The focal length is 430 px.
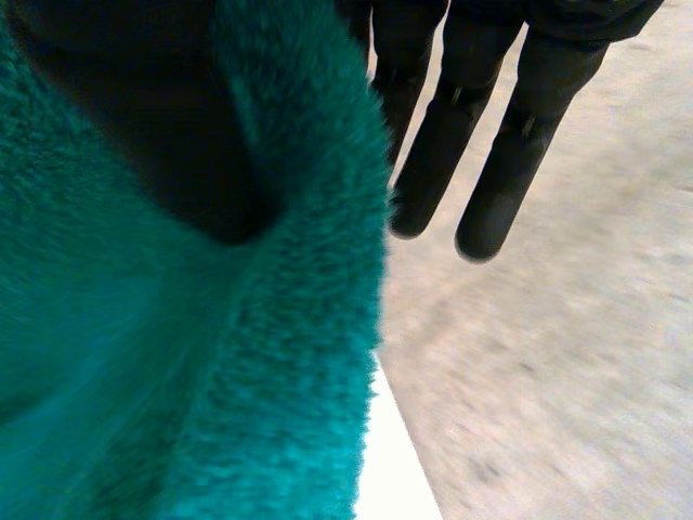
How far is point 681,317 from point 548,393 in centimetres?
14.7

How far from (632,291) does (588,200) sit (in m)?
0.118

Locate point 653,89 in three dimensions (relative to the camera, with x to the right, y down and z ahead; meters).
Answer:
(0.366, -0.197, 0.497)

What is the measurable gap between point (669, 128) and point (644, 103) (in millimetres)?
45

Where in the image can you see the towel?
(162, 379)

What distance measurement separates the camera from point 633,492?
0.389 m

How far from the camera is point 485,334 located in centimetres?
51.7

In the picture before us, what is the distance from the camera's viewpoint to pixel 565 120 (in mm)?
546

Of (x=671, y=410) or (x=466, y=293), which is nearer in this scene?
(x=671, y=410)

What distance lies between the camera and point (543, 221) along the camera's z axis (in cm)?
52.1

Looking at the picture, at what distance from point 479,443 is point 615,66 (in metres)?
0.491

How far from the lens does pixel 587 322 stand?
458 mm

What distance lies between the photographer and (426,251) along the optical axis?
60.0 cm

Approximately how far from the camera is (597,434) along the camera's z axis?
0.419m

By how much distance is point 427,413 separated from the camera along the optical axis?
527 millimetres

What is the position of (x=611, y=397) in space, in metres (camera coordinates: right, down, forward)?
(0.269, 0.141, 0.423)
